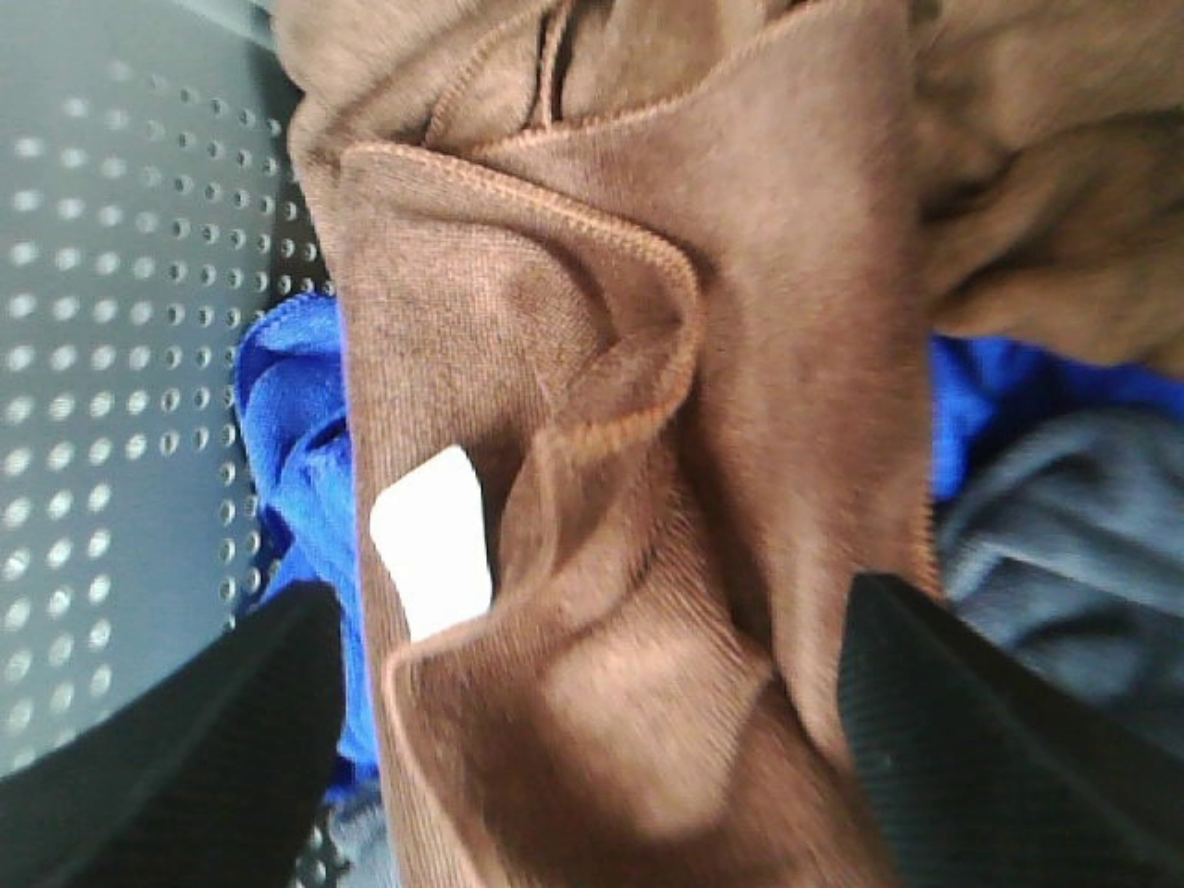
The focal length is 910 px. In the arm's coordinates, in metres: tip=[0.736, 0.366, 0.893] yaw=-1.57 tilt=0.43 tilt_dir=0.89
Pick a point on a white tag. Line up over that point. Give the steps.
White tag: pixel (430, 541)
Where the gripper would land: (691, 535)
Error right in the picture ≈ -0.050 m
Error up in the picture ≈ -0.002 m
Picture right, in the arm's axes = (cos(yaw), sin(yaw)) = (cos(-1.57), sin(-1.57)) = (0.001, -1.000)
Picture up, in the arm's axes = (-sin(yaw), cos(yaw)) = (1.000, 0.001)
Move = error right * picture right + error up * picture up = -0.050 * (0.001, -1.000) + (-0.002) * (1.000, 0.001) = (-0.002, 0.050) m
Target = tip + move = (0.736, 0.366) + (-0.002, 0.050) = (0.734, 0.416) m
Length of the move = sqrt((-0.002)^2 + 0.050^2) = 0.050 m
Lined up before the move (within 0.02 m)? 0.050 >= 0.02, so no
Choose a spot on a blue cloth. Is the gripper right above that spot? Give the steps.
Blue cloth: pixel (298, 426)
Where the gripper would land: (691, 535)
Error right in the picture ≈ -0.105 m
Error up in the picture ≈ 0.014 m
Picture right, in the arm's axes = (cos(yaw), sin(yaw)) = (cos(-1.57), sin(-1.57)) = (0.001, -1.000)
Picture up, in the arm's axes = (-sin(yaw), cos(yaw)) = (1.000, 0.001)
Move = error right * picture right + error up * picture up = -0.105 * (0.001, -1.000) + 0.014 * (1.000, 0.001) = (0.014, 0.105) m
Target = tip + move = (0.736, 0.366) + (0.014, 0.105) = (0.750, 0.471) m
Length of the move = sqrt(0.014^2 + 0.105^2) = 0.106 m
Lined up (within 0.02 m)? 0.106 >= 0.02, so no
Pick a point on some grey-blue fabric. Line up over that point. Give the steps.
Grey-blue fabric: pixel (1073, 520)
Where the gripper would land: (691, 535)
Error right in the picture ≈ 0.073 m
Error up in the picture ≈ 0.002 m
Picture right, in the arm's axes = (cos(yaw), sin(yaw)) = (cos(-1.57), sin(-1.57)) = (0.001, -1.000)
Picture up, in the arm's axes = (-sin(yaw), cos(yaw)) = (1.000, 0.001)
Move = error right * picture right + error up * picture up = 0.073 * (0.001, -1.000) + 0.002 * (1.000, 0.001) = (0.002, -0.073) m
Target = tip + move = (0.736, 0.366) + (0.002, -0.073) = (0.738, 0.293) m
Length of the move = sqrt(0.002^2 + (-0.073)^2) = 0.073 m
Lined up before the move (within 0.02 m)? 0.073 >= 0.02, so no
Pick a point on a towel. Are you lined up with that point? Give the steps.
Towel: pixel (611, 370)
Where the gripper would land: (691, 535)
Error right in the picture ≈ -0.019 m
Error up in the picture ≈ 0.032 m
Picture right, in the arm's axes = (cos(yaw), sin(yaw)) = (cos(-1.57), sin(-1.57)) = (0.001, -1.000)
Picture up, in the arm's axes = (-sin(yaw), cos(yaw)) = (1.000, 0.001)
Move = error right * picture right + error up * picture up = -0.019 * (0.001, -1.000) + 0.032 * (1.000, 0.001) = (0.032, 0.019) m
Target = tip + move = (0.736, 0.366) + (0.032, 0.019) = (0.768, 0.385) m
Length of the move = sqrt(0.032^2 + 0.019^2) = 0.037 m
Lined up (within 0.02 m)? 0.037 >= 0.02, so no
